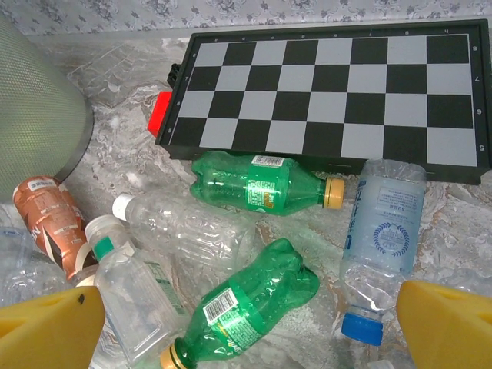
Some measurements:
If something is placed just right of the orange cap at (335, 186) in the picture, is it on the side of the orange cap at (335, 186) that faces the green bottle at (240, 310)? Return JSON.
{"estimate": "no"}

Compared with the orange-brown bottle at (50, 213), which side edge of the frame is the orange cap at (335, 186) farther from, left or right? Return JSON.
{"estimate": "left"}

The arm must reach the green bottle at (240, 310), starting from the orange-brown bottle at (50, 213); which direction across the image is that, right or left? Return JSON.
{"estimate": "right"}

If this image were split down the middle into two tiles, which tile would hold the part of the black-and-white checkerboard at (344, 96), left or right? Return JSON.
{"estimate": "right"}

